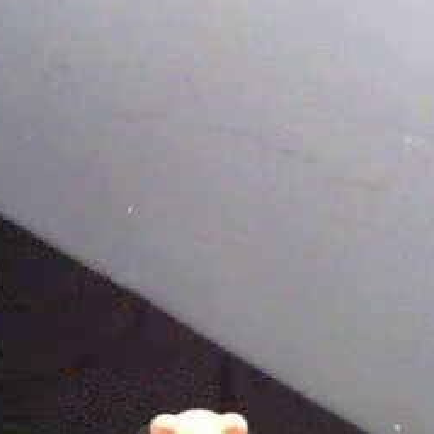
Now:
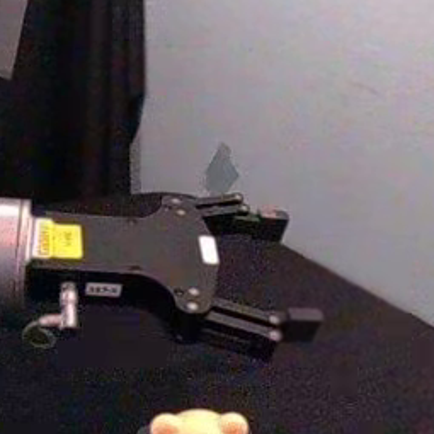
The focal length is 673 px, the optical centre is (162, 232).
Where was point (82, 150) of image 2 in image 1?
out of view
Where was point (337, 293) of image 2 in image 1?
[38, 257]
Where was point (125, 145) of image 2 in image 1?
out of view
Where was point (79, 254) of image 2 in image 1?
out of view
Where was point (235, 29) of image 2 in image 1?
out of view
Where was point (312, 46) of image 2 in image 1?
[14, 24]
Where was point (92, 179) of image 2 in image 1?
out of view
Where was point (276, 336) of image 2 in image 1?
out of view
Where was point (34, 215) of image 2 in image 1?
out of view
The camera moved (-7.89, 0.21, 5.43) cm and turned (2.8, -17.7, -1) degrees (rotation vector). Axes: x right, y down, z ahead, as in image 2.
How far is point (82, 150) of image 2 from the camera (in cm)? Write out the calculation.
Same point in image 1: out of view, so can't triangulate
Estimated depth ~ 99.1 cm
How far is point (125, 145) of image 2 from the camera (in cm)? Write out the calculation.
Same point in image 1: out of view, so can't triangulate
Estimated depth ~ 101.1 cm
